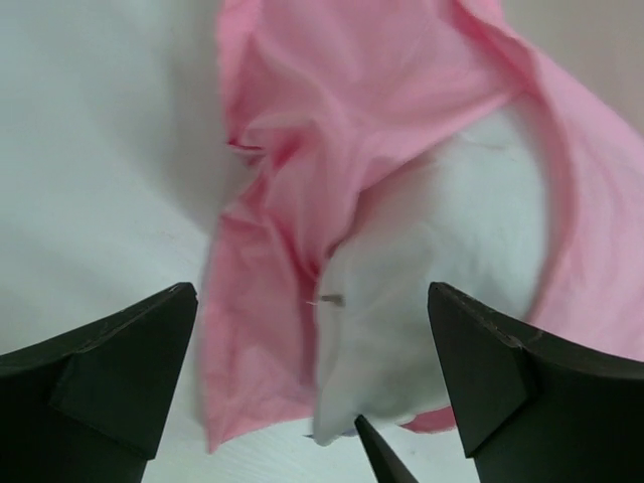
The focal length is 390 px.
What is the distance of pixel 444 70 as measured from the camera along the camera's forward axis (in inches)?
10.70

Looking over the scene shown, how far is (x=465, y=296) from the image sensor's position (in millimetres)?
121

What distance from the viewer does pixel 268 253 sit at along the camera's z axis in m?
0.32

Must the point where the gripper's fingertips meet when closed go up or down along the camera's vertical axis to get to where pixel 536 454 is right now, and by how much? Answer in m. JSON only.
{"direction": "down", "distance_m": 0.025}

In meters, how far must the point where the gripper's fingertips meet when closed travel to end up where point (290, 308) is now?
0.17

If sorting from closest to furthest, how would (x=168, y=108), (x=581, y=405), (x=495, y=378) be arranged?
(x=581, y=405) < (x=495, y=378) < (x=168, y=108)

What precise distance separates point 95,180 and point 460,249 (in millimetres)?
250

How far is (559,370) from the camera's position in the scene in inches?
2.60

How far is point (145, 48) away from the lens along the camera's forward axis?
0.989 feet

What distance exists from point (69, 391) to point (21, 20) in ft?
0.96

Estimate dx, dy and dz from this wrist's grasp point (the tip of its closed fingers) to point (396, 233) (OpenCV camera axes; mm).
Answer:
(49, -22, 79)

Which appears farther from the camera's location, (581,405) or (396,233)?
(396,233)

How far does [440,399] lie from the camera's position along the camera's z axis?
0.23 m

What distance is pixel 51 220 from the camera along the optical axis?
10.22 inches

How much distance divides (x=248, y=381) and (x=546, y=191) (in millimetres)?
255

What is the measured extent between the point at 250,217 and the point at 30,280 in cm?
15.2

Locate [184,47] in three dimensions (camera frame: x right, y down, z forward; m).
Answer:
(-0.113, -0.159, 0.319)

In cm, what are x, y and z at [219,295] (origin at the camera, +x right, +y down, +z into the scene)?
(-8.1, 4.1, 30.9)

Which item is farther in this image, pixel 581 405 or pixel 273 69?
pixel 273 69

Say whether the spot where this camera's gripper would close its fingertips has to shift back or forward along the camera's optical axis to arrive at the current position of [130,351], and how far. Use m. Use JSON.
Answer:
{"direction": "back", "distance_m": 0.047}

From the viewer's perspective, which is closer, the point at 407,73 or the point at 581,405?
the point at 581,405

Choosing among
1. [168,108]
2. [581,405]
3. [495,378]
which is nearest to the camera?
[581,405]

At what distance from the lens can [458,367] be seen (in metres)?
0.12

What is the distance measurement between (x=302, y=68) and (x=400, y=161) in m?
0.11

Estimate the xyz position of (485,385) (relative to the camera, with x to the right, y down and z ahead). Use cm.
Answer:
(4.1, 3.6, 9.7)

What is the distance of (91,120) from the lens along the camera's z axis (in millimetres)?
277

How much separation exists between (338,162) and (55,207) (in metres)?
0.19
